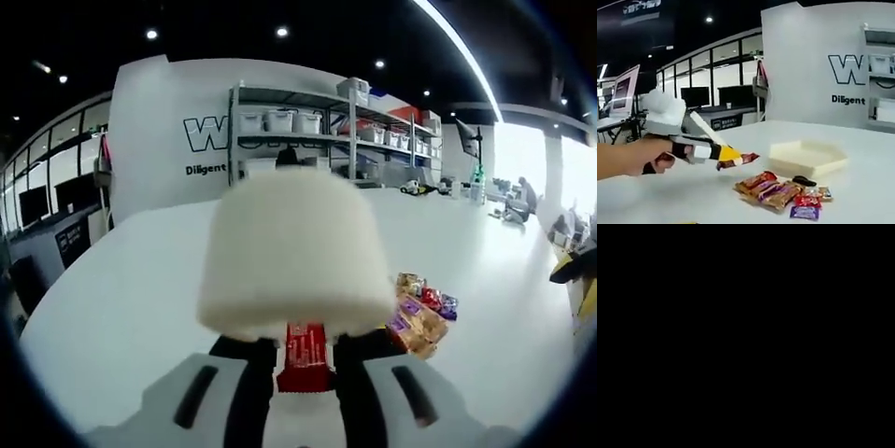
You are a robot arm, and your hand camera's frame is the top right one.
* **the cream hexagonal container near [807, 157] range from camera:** 44.8cm
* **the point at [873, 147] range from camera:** 55.0cm
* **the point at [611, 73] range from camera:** 419.2cm
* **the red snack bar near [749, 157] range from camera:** 33.5cm
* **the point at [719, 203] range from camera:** 26.4cm
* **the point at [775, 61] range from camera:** 287.4cm
